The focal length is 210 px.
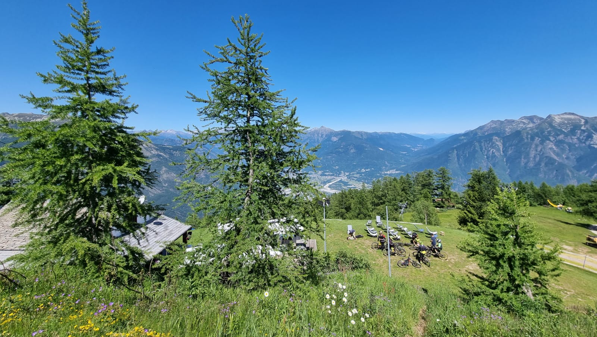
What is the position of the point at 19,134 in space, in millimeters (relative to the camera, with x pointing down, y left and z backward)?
(-1036, 8380, -6430)

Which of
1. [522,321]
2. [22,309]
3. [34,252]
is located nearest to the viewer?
[22,309]

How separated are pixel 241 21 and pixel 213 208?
6.68 meters

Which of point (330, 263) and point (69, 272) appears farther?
point (330, 263)

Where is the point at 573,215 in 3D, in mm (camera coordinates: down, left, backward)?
(12545, -73721, -57406)

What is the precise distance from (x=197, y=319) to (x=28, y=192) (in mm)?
7394

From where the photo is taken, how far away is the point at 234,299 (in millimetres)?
4586

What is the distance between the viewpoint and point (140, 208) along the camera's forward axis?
7.94m

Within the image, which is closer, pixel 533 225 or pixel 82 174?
pixel 82 174

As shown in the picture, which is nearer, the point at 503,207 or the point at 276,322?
the point at 276,322

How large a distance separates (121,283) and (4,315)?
9.10 feet

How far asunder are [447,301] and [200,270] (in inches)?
304

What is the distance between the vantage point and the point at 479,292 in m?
8.95

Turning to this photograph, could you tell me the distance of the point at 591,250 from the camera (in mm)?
32844

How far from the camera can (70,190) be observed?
689cm

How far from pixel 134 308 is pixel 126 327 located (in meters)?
0.66

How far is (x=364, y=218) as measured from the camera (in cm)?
5728

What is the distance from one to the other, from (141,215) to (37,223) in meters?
2.95

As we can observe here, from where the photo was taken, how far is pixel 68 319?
2.95 meters

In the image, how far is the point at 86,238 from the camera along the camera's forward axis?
7504mm

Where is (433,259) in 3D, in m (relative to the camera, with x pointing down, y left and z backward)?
(8.93, -13.26, -21.06)

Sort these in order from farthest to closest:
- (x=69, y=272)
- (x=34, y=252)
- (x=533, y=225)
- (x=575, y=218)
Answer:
(x=575, y=218), (x=533, y=225), (x=34, y=252), (x=69, y=272)

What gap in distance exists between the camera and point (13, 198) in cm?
631
